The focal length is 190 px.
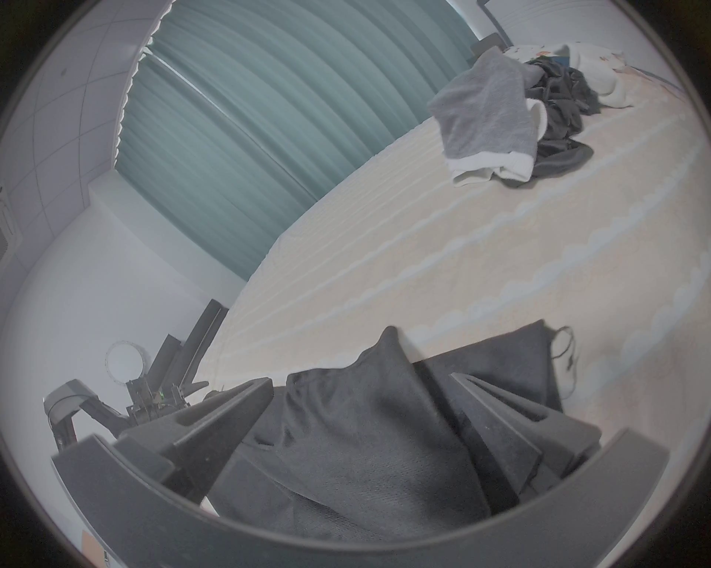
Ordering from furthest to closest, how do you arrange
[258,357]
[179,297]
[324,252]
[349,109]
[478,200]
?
1. [179,297]
2. [349,109]
3. [324,252]
4. [258,357]
5. [478,200]

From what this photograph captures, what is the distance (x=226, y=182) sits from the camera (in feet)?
4.493

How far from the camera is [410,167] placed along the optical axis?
425 millimetres

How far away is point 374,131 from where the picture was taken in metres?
1.028

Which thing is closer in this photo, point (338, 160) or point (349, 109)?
point (349, 109)

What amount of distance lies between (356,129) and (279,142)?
0.555 meters

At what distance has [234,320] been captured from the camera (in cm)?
75.5

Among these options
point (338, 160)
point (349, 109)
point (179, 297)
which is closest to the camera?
point (349, 109)

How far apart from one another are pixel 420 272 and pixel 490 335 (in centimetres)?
9.9

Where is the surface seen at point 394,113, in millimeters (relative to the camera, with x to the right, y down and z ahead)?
(242, -1046, 921)

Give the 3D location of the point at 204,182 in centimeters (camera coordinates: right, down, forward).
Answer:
(-139.7, -94.7, 135.6)

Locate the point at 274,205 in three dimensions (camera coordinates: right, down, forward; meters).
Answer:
(-0.699, -0.686, 1.529)

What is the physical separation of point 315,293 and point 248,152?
1.528 meters

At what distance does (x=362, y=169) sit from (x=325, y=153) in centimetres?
48.1

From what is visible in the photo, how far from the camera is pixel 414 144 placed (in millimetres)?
574

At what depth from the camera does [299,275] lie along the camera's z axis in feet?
1.564

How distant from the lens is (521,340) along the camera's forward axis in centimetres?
8.7

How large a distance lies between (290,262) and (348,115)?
104.7 centimetres

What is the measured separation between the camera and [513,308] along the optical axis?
0.360 feet

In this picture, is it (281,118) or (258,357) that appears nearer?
(258,357)

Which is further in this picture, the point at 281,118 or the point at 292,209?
the point at 292,209

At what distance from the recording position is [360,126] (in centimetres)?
101.1

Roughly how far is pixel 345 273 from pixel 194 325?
8.067ft
